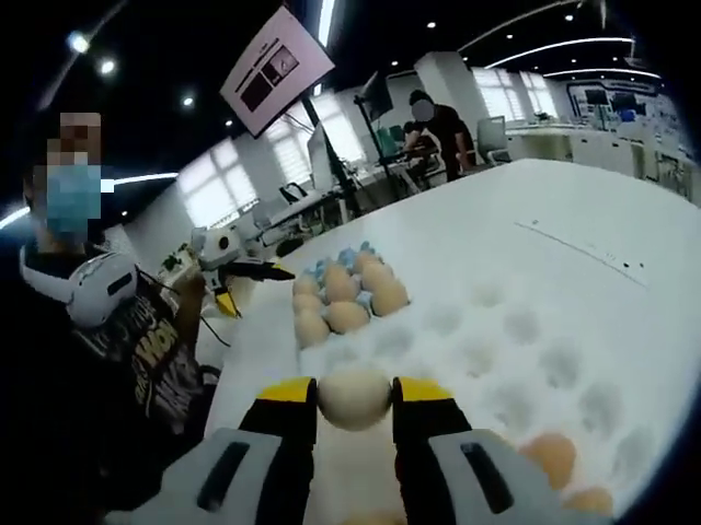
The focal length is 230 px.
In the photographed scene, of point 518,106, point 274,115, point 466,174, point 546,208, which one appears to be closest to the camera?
point 546,208

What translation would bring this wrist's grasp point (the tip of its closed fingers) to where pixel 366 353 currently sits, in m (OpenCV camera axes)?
(0.000, 0.024, 0.080)

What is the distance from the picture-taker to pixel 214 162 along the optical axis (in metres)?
3.54

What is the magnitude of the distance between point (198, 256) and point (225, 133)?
14.847ft

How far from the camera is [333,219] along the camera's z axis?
2385mm

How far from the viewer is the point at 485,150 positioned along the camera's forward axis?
1.82 meters

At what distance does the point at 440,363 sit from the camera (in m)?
0.17

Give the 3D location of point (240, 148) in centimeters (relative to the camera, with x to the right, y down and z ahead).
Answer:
(-215.3, -231.8, 356.9)

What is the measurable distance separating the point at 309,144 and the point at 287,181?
11.021ft

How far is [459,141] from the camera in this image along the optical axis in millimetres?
1872

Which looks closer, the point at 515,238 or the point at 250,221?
the point at 515,238

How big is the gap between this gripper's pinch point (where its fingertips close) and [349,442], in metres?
0.07

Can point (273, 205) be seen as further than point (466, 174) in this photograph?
Yes

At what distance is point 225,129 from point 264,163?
3.808 ft

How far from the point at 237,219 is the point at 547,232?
4.53 m

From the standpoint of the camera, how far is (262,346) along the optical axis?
329 millimetres

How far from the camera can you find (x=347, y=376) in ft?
0.34

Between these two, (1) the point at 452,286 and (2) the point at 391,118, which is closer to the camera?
(1) the point at 452,286

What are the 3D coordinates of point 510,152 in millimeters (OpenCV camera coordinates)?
(1673, -1254, 1806)

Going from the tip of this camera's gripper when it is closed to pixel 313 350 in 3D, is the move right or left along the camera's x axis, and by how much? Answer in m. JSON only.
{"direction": "left", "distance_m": 0.054}

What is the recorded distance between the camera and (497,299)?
20.8 cm

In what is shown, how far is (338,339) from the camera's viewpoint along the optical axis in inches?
9.39

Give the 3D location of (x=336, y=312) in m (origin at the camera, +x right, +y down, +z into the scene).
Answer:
(-0.019, 0.047, 0.255)

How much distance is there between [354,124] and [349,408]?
449.6 centimetres

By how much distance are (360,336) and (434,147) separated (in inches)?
105.74

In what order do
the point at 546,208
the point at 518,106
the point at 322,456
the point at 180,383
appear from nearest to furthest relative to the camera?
the point at 322,456, the point at 180,383, the point at 546,208, the point at 518,106

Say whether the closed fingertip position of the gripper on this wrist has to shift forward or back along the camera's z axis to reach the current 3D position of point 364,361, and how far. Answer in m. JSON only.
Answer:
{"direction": "forward", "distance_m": 0.073}
